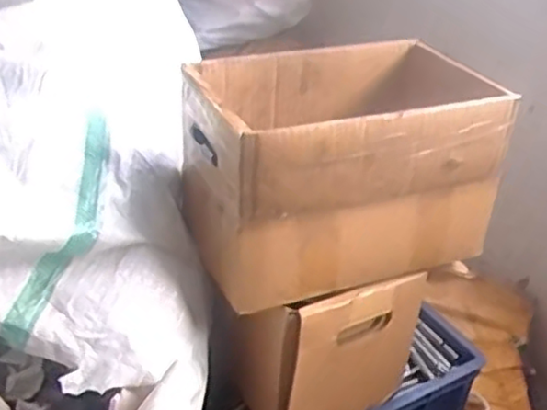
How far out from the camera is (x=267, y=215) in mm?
631

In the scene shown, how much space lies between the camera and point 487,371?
1116 millimetres

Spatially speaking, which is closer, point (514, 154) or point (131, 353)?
point (131, 353)

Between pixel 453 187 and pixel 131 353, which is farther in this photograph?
pixel 453 187

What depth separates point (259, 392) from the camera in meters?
0.768

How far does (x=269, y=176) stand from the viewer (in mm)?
606

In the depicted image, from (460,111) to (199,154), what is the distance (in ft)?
0.879

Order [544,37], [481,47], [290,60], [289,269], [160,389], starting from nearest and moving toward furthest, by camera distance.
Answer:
1. [160,389]
2. [289,269]
3. [290,60]
4. [544,37]
5. [481,47]

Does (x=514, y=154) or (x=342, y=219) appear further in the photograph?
(x=514, y=154)

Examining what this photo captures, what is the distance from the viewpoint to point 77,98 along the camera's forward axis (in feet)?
2.407

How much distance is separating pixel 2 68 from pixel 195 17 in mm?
657

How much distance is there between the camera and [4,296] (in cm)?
65.1

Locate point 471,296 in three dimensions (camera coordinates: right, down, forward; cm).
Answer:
(34.7, 16.0, 120.0)

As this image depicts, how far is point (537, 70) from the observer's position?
1151mm

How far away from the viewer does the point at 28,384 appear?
70.1 centimetres

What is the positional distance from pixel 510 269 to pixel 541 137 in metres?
0.269

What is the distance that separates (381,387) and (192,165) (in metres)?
0.361

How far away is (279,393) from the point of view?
750 millimetres

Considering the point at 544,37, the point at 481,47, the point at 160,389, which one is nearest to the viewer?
the point at 160,389

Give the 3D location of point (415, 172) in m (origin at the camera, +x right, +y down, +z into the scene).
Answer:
(0.140, -0.032, 0.673)

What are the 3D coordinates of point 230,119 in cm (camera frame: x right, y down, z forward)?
(-3.8, -7.5, 60.5)

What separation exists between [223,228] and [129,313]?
0.394ft

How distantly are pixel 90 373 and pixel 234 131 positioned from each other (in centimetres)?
25.8
